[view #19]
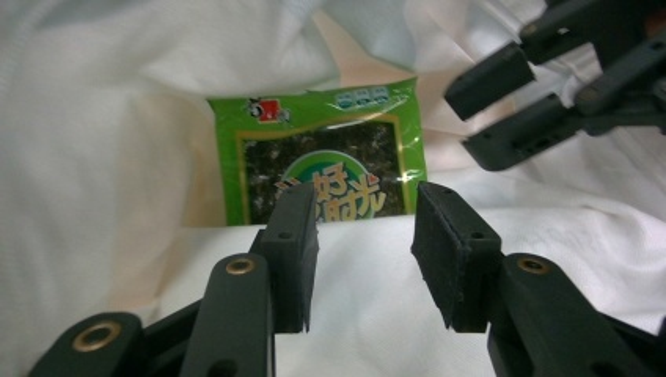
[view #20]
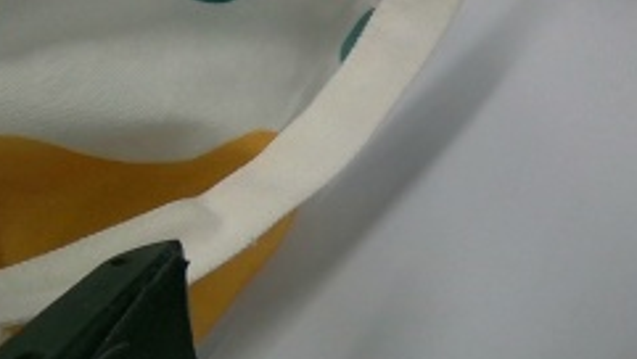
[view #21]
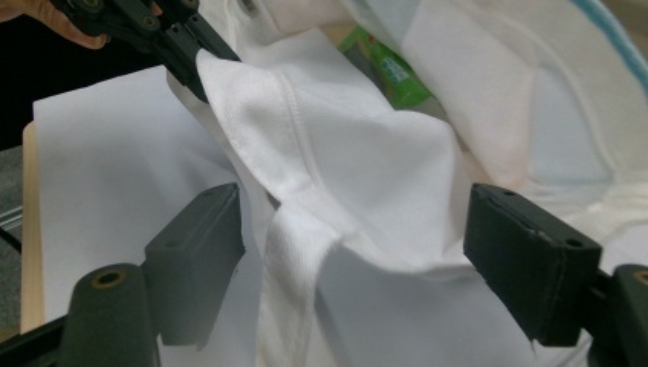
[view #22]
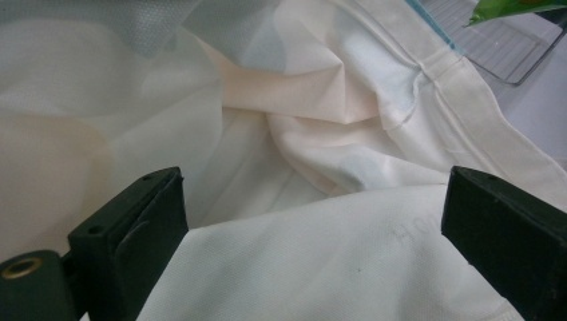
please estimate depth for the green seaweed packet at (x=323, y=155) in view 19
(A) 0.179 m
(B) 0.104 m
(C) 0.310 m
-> A
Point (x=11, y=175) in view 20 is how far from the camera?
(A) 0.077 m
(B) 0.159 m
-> B
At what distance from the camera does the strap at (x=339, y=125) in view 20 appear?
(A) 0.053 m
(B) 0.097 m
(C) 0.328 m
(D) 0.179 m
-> D
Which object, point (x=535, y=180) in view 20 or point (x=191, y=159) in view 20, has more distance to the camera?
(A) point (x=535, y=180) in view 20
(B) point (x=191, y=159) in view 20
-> A
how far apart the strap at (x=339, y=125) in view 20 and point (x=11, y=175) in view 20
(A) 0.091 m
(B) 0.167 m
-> A
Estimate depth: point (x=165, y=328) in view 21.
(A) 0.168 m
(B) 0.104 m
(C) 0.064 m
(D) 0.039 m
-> C
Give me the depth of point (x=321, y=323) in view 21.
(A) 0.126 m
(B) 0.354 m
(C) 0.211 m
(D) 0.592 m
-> C
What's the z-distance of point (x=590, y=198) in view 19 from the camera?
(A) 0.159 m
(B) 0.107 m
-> A
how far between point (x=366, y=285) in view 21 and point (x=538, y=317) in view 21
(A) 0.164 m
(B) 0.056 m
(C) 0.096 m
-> A
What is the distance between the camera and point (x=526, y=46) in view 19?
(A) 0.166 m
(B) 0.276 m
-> A
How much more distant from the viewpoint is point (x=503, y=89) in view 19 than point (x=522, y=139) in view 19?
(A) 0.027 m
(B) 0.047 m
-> A
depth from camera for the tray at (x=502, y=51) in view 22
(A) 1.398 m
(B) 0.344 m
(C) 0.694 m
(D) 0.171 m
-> B
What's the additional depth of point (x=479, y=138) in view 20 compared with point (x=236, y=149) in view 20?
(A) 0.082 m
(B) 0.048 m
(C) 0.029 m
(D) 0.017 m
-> B
